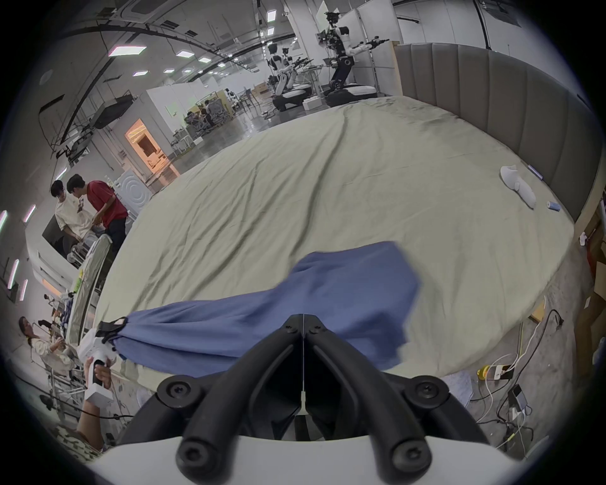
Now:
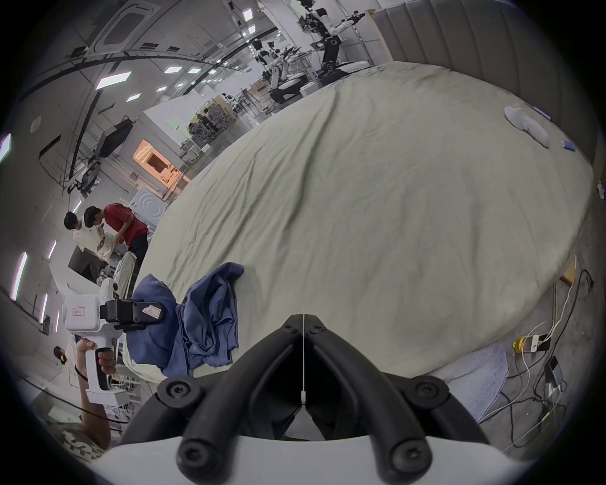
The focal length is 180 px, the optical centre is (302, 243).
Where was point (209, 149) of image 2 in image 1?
[201, 142]
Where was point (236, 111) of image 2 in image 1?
[235, 110]
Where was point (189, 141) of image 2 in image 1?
[183, 130]
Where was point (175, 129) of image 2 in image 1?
[172, 115]
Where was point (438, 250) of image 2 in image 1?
[424, 294]
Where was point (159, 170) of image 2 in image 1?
[147, 154]
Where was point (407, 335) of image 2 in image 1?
[395, 360]
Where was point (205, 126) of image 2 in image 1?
[202, 119]
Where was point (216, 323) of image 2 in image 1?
moved
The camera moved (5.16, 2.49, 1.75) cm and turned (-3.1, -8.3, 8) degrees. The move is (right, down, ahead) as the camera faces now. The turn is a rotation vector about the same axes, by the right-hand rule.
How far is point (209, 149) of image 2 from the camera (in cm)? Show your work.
Same point in image 1: (201, 142)
Lens distortion: too large to triangulate
Depth ≈ 467.9 cm
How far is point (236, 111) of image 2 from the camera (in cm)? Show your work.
Same point in image 1: (235, 110)
Lens distortion: too large to triangulate
Depth ≈ 502.4 cm
